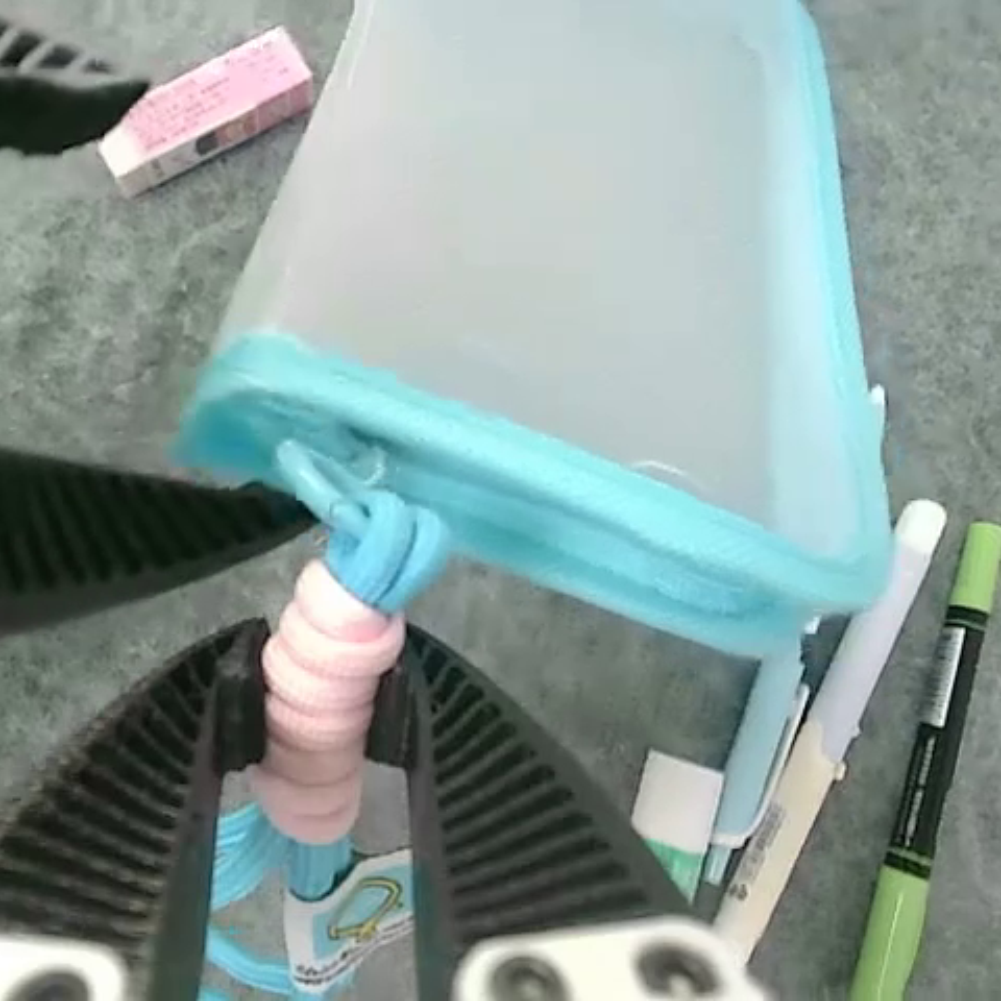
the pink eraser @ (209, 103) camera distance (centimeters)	25.4
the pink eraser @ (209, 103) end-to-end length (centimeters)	6.1
